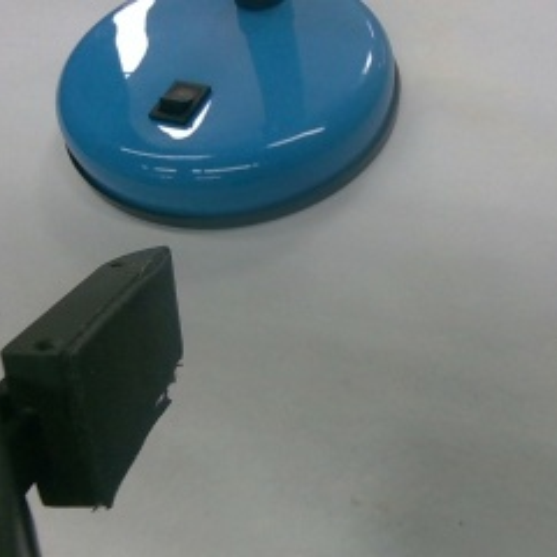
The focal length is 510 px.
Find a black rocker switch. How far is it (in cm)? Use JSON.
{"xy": [179, 100], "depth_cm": 18.2}
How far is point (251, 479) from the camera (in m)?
0.138
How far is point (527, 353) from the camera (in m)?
0.153
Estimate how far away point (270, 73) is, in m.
0.194
